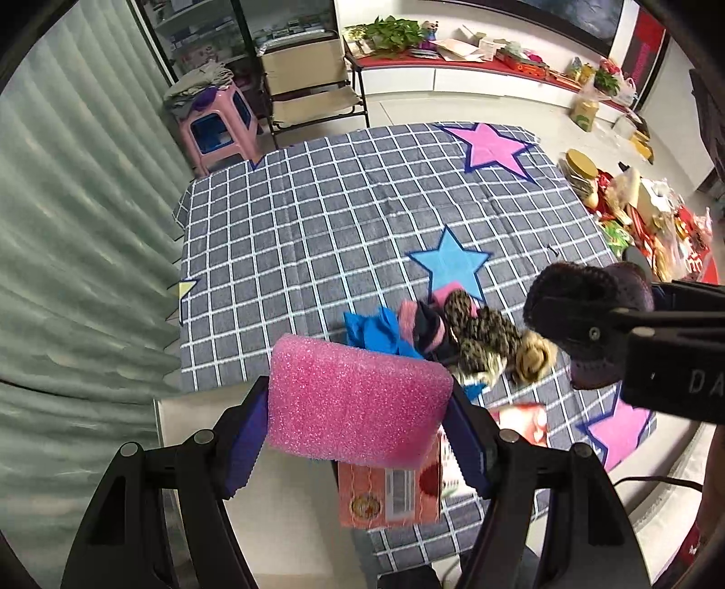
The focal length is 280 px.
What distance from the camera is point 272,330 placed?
14.50 inches

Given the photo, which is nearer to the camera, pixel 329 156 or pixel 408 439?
pixel 408 439

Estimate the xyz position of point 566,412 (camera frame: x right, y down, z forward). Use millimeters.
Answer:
(302, 150, 295)

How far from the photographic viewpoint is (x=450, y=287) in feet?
1.165

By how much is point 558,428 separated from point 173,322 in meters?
1.230

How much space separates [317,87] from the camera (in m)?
1.085

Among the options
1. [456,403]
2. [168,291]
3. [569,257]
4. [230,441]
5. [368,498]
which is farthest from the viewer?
[168,291]

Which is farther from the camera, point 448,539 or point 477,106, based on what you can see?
point 477,106

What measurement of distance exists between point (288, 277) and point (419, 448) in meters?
0.330

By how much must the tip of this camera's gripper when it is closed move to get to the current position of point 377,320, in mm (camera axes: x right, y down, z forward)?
(24, -21, 180)

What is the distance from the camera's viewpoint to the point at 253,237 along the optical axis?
42.1cm

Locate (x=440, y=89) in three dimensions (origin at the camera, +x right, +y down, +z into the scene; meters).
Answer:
(0.532, -1.372, 1.287)

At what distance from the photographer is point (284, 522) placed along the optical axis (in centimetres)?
27.4

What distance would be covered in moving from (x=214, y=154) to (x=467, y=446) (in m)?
1.534

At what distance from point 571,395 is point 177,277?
1.323m

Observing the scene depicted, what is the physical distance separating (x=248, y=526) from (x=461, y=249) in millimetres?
506

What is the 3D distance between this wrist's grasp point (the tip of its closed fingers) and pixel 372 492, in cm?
10.6

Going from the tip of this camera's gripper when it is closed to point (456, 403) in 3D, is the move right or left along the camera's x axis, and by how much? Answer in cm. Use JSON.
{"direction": "right", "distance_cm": 3.7}

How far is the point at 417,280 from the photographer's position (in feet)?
1.243

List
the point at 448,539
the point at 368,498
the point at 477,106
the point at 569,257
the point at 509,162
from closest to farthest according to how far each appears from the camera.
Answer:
the point at 368,498, the point at 448,539, the point at 569,257, the point at 509,162, the point at 477,106

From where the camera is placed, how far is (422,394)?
97mm

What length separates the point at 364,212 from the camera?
423 mm

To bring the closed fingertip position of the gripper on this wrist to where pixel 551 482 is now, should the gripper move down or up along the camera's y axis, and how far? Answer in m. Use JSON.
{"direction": "down", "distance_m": 0.019}

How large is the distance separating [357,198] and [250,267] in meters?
0.205

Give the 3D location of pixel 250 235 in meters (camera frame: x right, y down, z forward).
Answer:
(-0.172, -0.118, 0.422)

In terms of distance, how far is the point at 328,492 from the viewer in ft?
0.946

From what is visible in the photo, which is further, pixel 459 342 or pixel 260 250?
pixel 260 250
